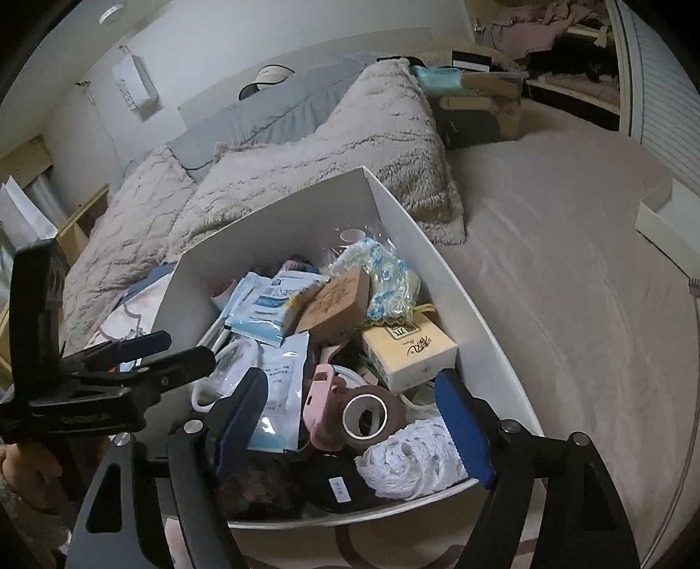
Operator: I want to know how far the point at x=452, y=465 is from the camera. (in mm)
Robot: Around 108 millimeters
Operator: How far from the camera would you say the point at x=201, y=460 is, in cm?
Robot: Around 6.0 centimeters
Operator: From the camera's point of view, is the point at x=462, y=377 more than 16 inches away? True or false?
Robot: False
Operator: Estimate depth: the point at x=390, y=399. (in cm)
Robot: Around 15.5 centimeters
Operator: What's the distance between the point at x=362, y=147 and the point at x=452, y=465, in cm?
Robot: Around 39.5 centimeters
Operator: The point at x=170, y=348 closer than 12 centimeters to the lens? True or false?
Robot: False
